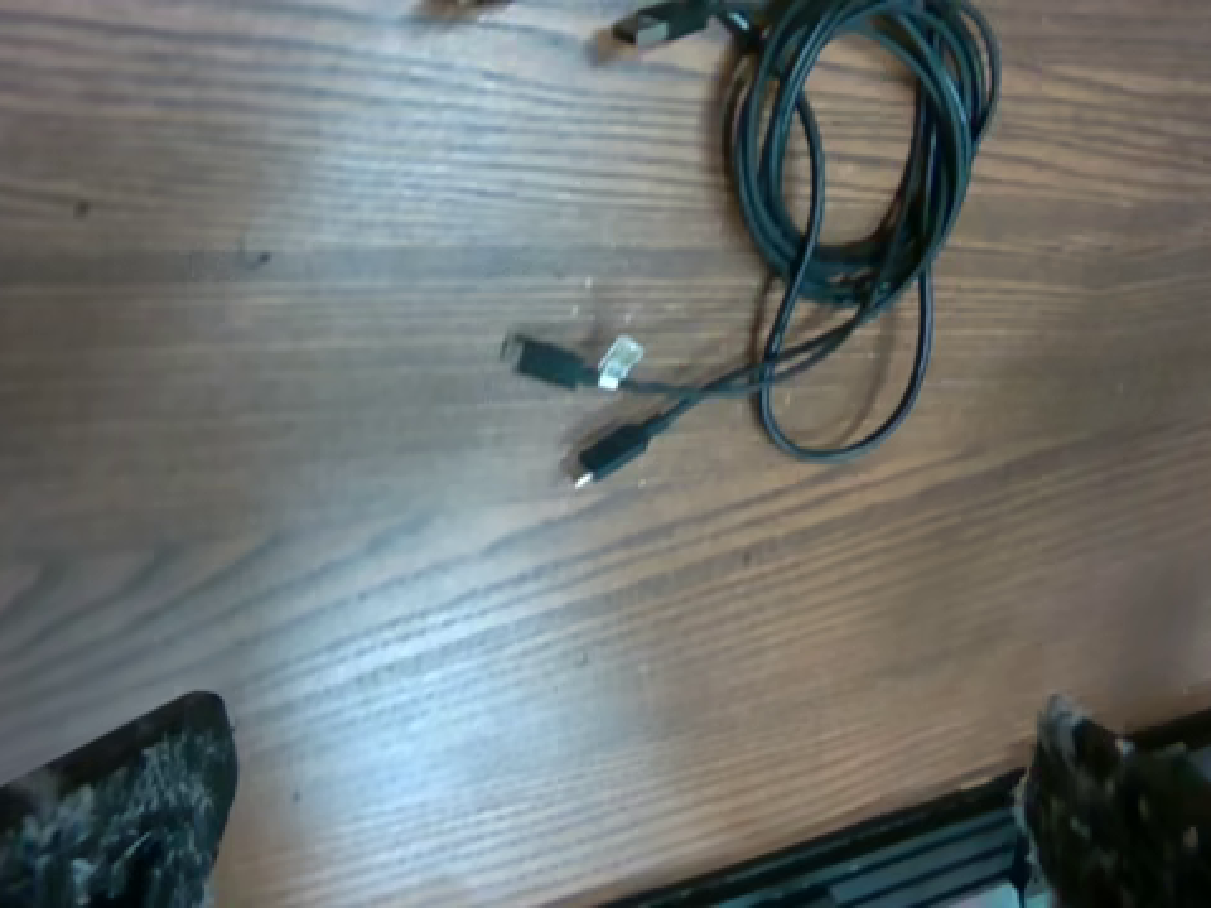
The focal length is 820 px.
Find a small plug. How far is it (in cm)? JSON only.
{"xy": [541, 356], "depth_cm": 28.1}
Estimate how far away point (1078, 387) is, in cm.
39.5
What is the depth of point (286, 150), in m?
0.238
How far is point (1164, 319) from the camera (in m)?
0.404
